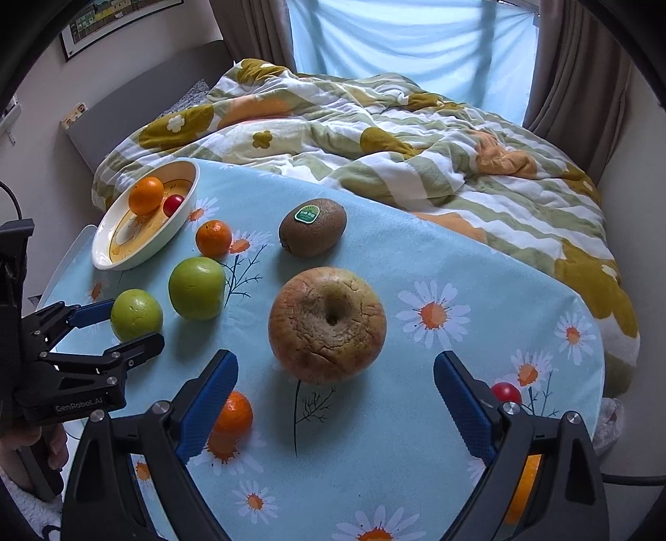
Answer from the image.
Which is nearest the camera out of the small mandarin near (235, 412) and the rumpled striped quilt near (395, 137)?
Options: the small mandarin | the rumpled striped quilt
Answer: the small mandarin
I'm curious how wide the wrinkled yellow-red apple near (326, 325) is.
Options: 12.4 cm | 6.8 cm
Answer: 6.8 cm
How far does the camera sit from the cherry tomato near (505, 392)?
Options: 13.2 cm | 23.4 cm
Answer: 13.2 cm
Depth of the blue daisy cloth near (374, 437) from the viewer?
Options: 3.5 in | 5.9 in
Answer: 5.9 in
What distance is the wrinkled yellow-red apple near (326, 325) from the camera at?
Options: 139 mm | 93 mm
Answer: 139 mm
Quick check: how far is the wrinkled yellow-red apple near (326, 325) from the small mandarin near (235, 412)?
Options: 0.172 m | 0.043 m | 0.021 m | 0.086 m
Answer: 0.086 m
